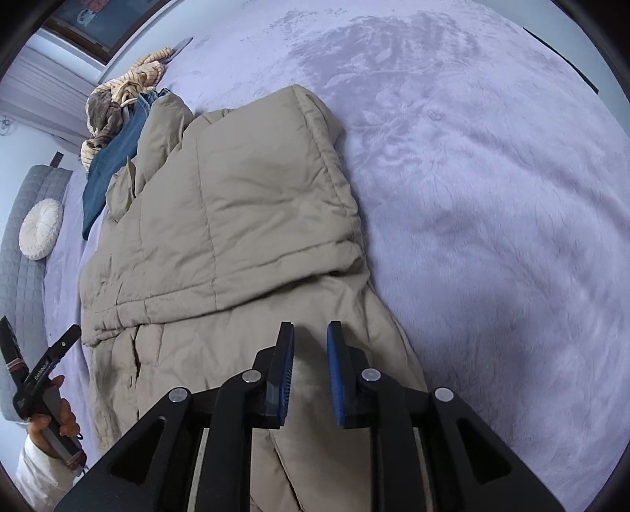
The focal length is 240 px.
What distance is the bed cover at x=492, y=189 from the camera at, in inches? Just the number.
4.6
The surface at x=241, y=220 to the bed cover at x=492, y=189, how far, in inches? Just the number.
6.6
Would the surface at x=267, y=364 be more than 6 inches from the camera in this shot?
no
